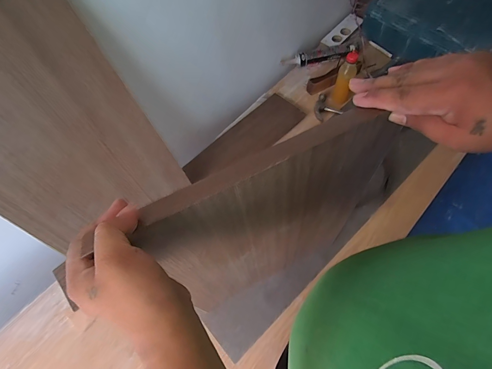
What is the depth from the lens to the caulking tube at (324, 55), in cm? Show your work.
Edge pixels: (280, 63), (358, 48)
Actual span across the view ~ 27.4 cm
Apparent span = sqrt((358 - 280)**2 + (63 - 48)**2) = 79 px
Focal length ~ 300 px
Depth = focal length * actual span / apparent span = 300 * 27.4 / 79 = 104.1 cm
